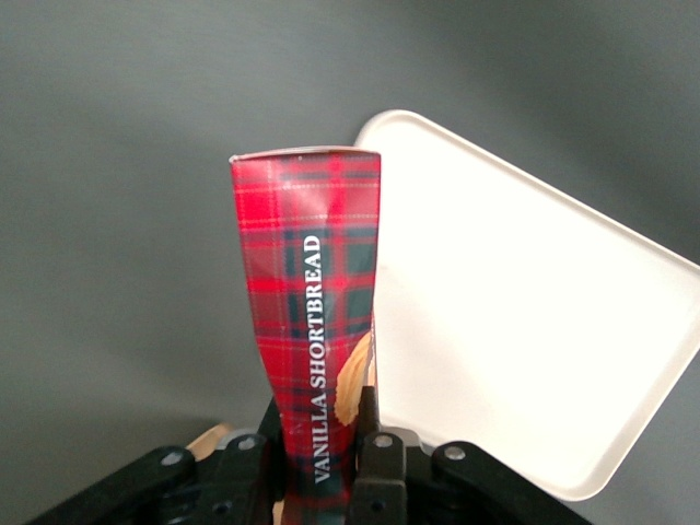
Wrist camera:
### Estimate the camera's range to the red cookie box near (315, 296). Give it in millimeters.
~113 mm

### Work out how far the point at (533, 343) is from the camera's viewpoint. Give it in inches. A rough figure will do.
~16 in

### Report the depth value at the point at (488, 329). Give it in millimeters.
~398 mm

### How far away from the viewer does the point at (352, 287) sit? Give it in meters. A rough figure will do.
~0.12 m

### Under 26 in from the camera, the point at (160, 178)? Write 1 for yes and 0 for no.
1

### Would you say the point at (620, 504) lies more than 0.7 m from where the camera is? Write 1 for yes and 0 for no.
0

